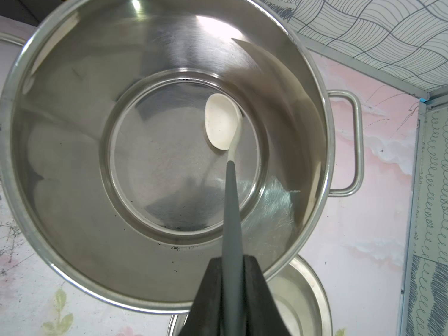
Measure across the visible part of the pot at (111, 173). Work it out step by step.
Real span ≈ 25.9 cm
Opposite edges: (41, 24), (289, 261)
Span in pixels = √((289 - 41)² + (261 - 24)²) = 343 px
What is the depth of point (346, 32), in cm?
39.0
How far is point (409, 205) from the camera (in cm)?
40.6
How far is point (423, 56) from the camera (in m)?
0.392
